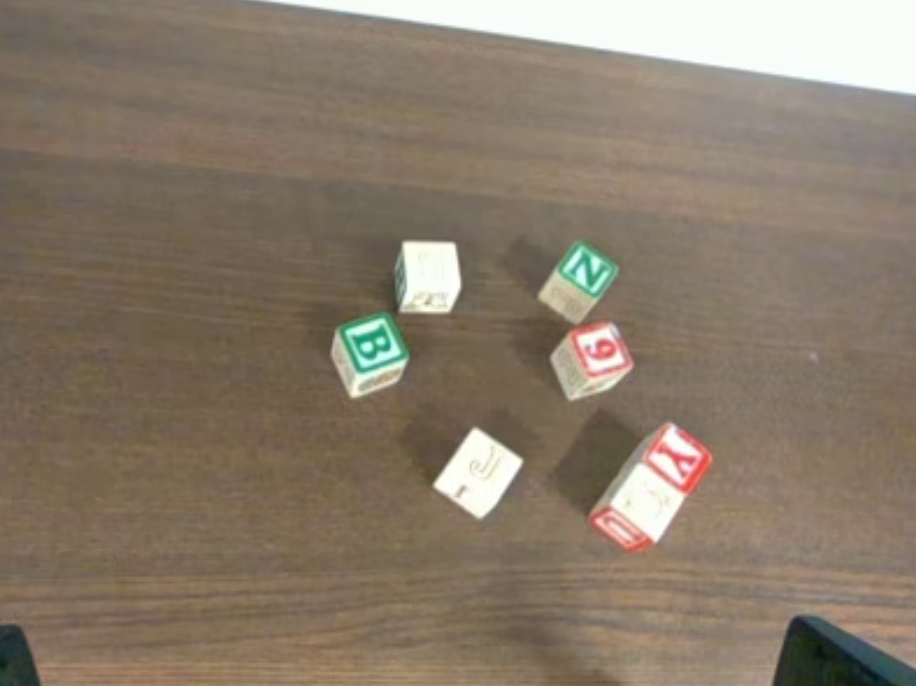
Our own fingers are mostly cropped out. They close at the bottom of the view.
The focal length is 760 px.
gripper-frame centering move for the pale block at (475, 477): Right 3.0 centimetres; down 13.1 centimetres.
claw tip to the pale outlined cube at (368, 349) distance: 30.7 centimetres.
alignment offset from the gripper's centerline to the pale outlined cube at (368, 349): Left 2.5 centimetres; down 8.0 centimetres.
